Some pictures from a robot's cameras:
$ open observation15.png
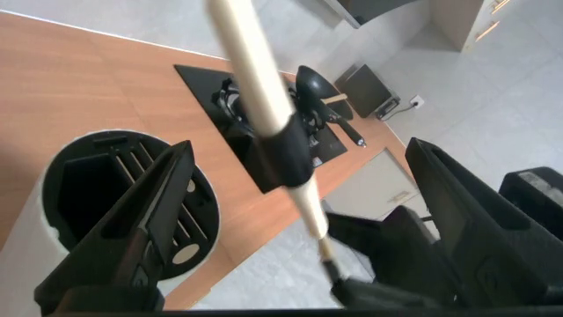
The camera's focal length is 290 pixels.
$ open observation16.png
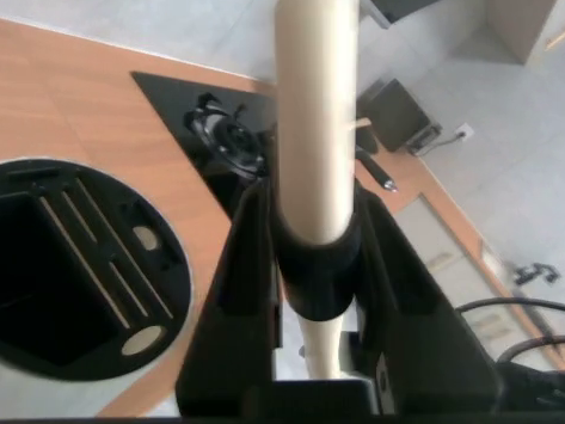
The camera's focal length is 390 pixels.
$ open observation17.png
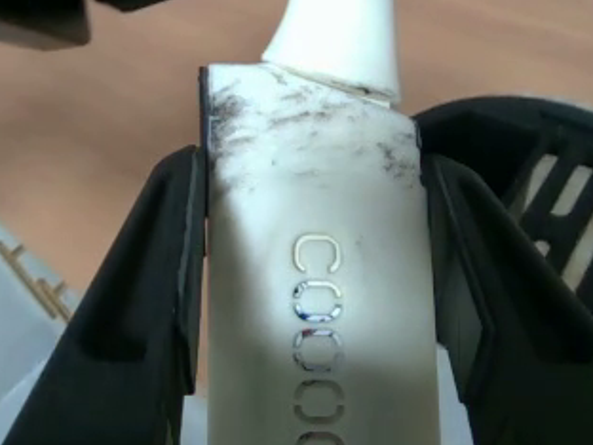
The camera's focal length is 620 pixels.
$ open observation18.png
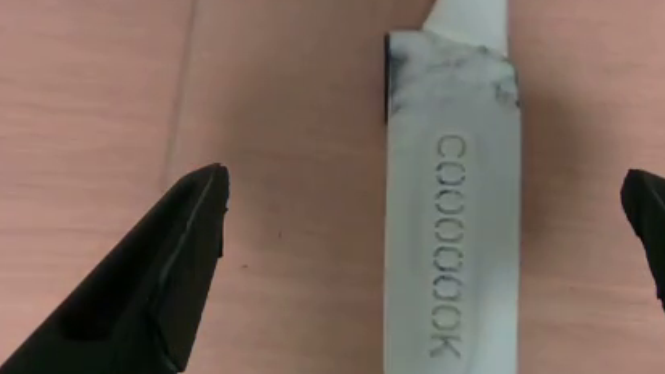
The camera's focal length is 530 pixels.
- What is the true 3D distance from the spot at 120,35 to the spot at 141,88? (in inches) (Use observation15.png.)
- 6.7 inches.
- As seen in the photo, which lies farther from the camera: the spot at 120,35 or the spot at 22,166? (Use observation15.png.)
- The spot at 120,35.
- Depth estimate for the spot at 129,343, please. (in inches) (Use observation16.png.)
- 7.6 inches.
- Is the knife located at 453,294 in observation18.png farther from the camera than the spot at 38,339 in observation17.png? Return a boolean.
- False
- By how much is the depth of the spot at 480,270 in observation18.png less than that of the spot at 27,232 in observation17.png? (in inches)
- 16.6 inches.
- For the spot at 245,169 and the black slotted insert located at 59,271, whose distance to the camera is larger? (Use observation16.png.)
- The spot at 245,169.
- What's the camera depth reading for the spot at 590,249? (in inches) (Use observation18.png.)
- 6.8 inches.
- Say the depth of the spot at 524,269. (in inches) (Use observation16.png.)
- 64.3 inches.
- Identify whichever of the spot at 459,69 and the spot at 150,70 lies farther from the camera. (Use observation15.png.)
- The spot at 459,69.
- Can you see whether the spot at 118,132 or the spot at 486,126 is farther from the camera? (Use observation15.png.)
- The spot at 486,126.
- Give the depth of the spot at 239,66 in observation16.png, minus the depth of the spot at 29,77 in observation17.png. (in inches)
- 9.9 inches.
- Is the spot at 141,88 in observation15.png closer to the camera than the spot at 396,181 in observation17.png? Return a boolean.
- False
